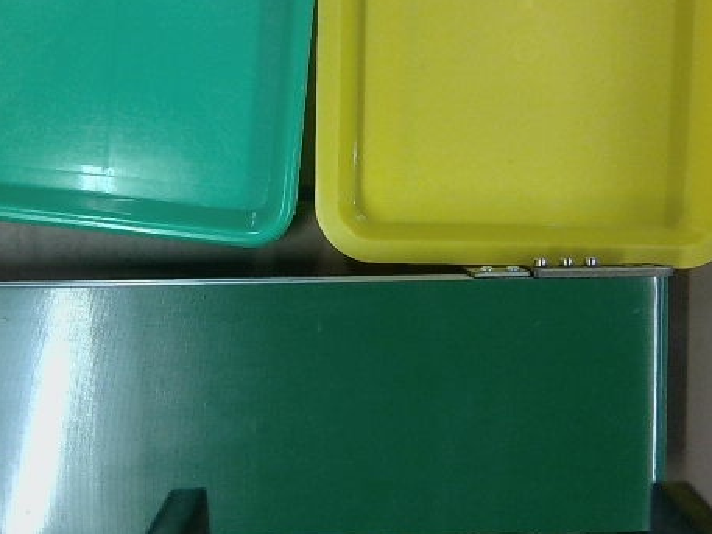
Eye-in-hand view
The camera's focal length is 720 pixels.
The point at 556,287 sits 40.3 cm from the camera.
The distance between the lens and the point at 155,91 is 46.2 cm.
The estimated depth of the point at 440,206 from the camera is 46.7 cm.
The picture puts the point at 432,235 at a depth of 45.1 cm.
